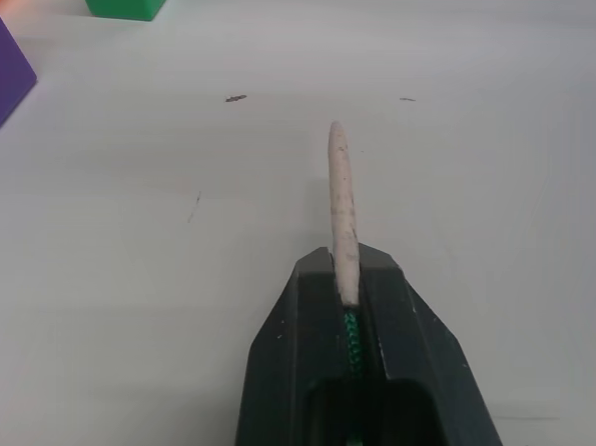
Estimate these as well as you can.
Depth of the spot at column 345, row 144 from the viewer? 0.103 meters
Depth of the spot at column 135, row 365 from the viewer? 0.090 meters
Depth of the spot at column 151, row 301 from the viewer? 0.098 meters
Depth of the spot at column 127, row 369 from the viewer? 0.089 meters
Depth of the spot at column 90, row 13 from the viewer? 0.176 meters
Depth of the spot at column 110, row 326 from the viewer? 0.095 meters
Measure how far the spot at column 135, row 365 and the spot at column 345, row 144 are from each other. 0.073 meters
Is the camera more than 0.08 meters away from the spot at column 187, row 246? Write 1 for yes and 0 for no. 1
